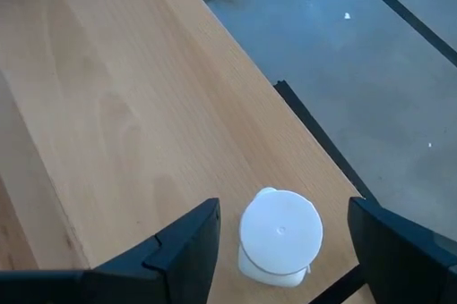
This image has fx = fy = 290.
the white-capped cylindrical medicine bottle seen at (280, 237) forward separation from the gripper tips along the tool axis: 0.7 inches.
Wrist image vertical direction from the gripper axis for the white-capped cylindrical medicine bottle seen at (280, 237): Down.
